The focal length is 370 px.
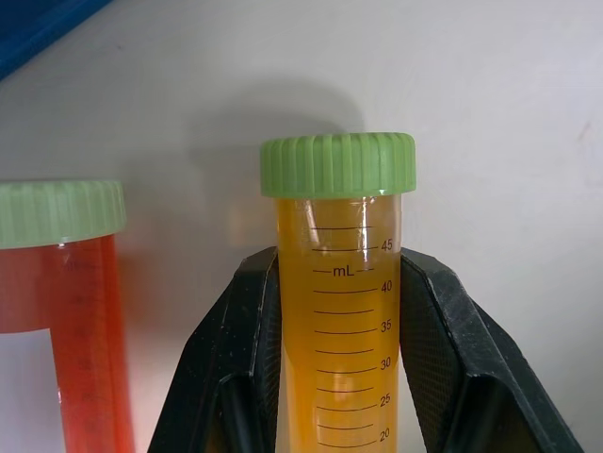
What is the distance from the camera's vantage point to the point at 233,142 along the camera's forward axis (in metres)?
0.106

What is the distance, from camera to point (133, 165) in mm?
107

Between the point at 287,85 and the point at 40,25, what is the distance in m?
0.067

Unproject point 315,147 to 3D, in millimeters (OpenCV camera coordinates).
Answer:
(3, -17, 80)

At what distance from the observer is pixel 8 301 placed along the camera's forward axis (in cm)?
8.4

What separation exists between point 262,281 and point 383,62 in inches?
2.73

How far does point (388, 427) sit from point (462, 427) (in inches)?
1.52

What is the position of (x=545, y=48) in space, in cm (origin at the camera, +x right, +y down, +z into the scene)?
(6.9, -5.1, 10.5)

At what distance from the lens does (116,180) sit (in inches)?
4.22

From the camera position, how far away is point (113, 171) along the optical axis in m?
0.107

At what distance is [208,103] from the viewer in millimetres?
105

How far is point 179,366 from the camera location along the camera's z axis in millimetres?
64

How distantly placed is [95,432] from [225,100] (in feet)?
0.316

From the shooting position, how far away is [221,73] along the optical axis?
104mm

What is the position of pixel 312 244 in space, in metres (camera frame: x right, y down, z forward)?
(0.002, 0.004, 0.086)

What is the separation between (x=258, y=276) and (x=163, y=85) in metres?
0.062

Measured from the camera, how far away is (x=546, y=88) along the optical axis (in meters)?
0.107

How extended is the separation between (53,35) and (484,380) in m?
0.131
